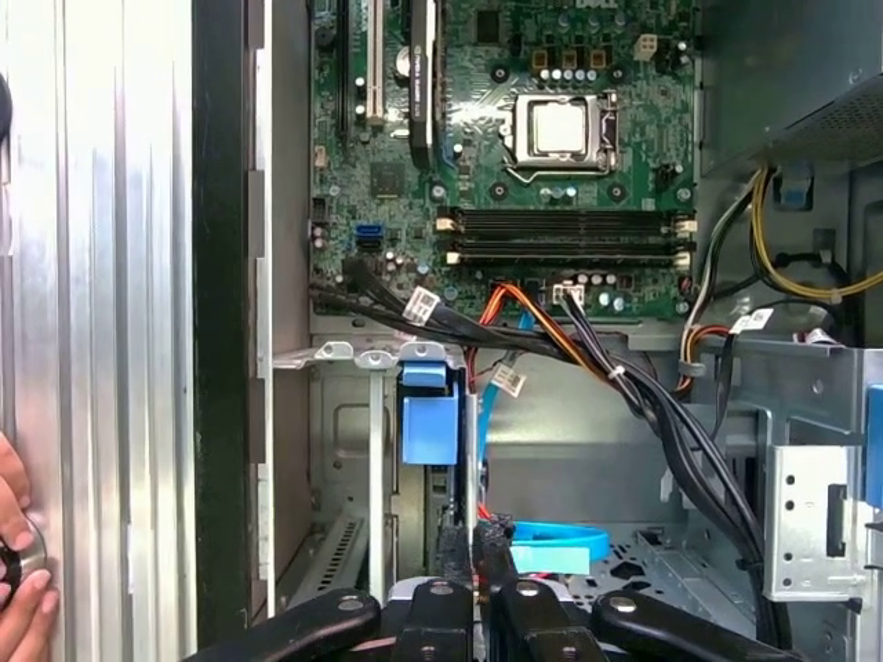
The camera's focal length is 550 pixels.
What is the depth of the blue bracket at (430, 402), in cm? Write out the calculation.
Physical size ≈ 4.0 cm
Endpoints: (429, 361), (432, 463)
Apparent size = √((432 - 429)² + (463 - 361)²) = 102 px
Distance = focal length · physical size / apparent size = 550 · 4.0 / 102 = 21.6 cm
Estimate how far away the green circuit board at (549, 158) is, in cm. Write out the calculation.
Physical size ≈ 24.2 cm
Endpoints: (314, 157), (692, 160)
Apparent size = √((692 - 314)² + (160 - 157)²) = 378 px
Distance = focal length · physical size / apparent size = 550 · 24.2 / 378 = 35.2 cm
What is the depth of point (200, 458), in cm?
19.6
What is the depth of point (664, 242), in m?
0.343
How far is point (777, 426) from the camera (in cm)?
25.9
